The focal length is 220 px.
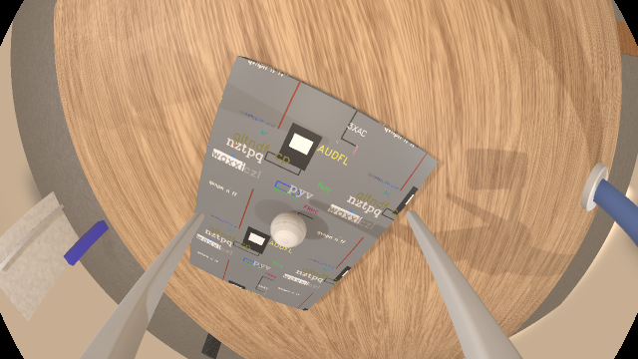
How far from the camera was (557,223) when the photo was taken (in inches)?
7.51

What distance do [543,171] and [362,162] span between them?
240 millimetres

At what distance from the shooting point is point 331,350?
0.364 meters

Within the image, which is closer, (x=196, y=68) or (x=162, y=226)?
(x=196, y=68)

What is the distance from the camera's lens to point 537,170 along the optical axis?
157 mm

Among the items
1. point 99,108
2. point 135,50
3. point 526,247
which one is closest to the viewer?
point 135,50

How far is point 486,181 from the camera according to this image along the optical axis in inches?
6.66

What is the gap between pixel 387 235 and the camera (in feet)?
0.664

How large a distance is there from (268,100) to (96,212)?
215.5 cm

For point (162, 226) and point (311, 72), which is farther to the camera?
point (162, 226)

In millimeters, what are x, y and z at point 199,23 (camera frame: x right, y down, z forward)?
(-95, -125, 121)

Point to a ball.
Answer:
[288, 229]

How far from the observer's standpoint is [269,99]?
0.133 metres

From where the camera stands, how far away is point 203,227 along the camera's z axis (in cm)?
18.8

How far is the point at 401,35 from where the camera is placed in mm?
122

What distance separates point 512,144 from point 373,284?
0.741 feet

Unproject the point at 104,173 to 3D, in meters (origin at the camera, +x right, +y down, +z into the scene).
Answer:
(-0.299, -0.009, 0.192)

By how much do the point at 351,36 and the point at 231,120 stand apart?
0.339 feet

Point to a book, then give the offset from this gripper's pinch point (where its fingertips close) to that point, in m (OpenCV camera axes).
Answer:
(300,173), offset (-0.005, -0.023, 0.054)
